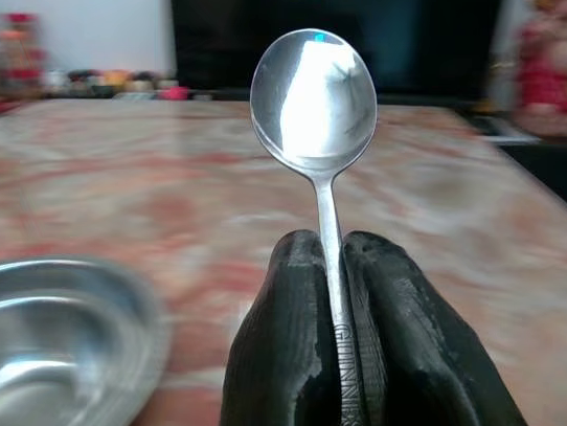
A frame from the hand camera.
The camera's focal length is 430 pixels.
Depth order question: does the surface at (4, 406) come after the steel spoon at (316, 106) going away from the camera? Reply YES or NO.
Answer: YES
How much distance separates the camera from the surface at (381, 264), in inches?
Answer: ~3.0 in
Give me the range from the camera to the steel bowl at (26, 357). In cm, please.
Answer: ~21.3 cm
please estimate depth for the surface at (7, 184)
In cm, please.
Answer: ~46.1 cm
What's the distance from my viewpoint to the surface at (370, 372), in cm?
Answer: ~6.8 cm
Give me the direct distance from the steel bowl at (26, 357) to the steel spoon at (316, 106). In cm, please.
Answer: ~19.4 cm
